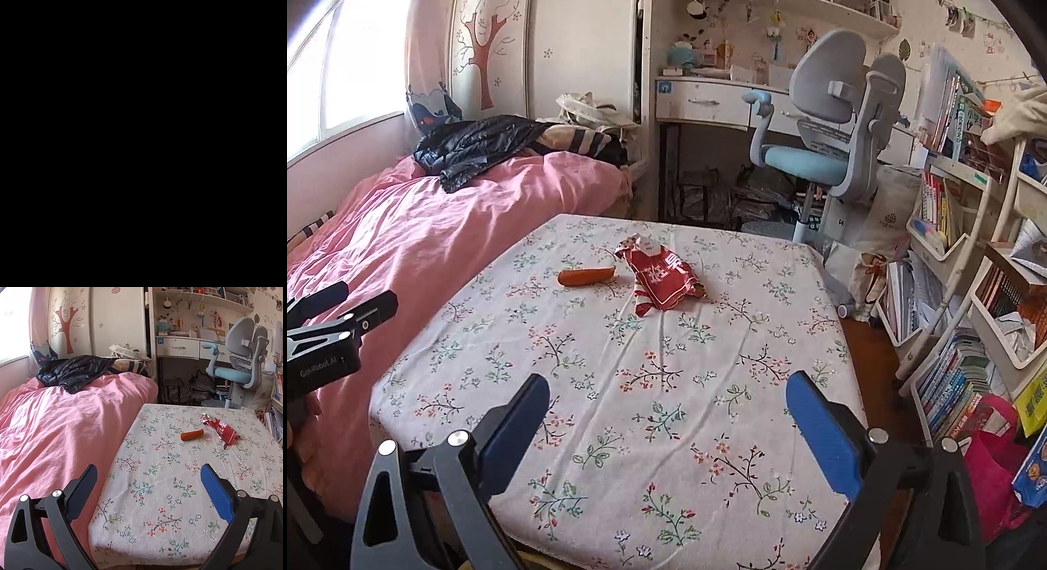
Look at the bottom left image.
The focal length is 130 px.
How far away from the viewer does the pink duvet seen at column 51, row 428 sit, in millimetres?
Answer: approximately 294 mm
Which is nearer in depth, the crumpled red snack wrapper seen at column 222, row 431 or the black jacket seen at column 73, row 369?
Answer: the crumpled red snack wrapper
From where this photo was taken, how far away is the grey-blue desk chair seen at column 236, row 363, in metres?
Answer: approximately 0.648 m
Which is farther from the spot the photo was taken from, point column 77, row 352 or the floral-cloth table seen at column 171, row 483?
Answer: point column 77, row 352
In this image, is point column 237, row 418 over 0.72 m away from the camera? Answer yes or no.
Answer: no
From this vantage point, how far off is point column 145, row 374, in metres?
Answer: approximately 1.000 m
